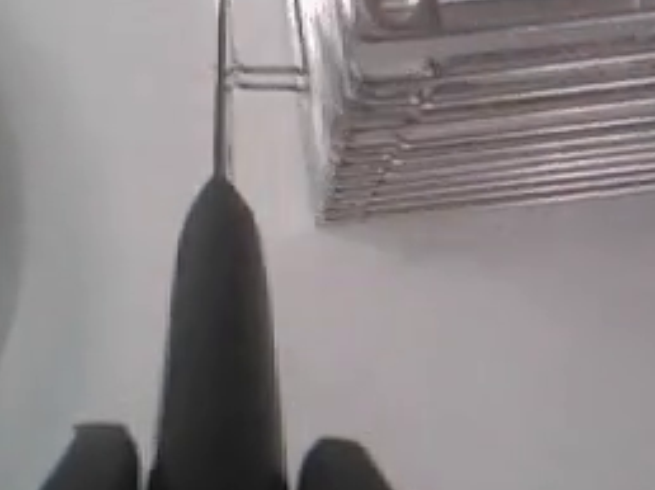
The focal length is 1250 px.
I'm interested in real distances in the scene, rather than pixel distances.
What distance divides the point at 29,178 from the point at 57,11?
5.8 cm

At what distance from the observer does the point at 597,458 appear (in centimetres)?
39.8

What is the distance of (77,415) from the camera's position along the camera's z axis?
0.390m

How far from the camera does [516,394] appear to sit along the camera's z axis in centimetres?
40.0

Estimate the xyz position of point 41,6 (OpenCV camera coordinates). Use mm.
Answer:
(-96, -80, 415)

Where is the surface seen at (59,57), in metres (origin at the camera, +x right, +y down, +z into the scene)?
(-0.089, -0.063, 0.412)

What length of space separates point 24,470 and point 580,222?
0.194 metres

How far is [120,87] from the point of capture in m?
0.411

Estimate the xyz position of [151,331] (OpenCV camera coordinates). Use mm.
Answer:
(-57, 28, 398)

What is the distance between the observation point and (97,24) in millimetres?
415

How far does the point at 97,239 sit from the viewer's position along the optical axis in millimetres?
402

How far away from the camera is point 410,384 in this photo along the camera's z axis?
1.310 ft

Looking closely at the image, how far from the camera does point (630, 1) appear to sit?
0.422 meters

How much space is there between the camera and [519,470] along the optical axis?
39.6 cm
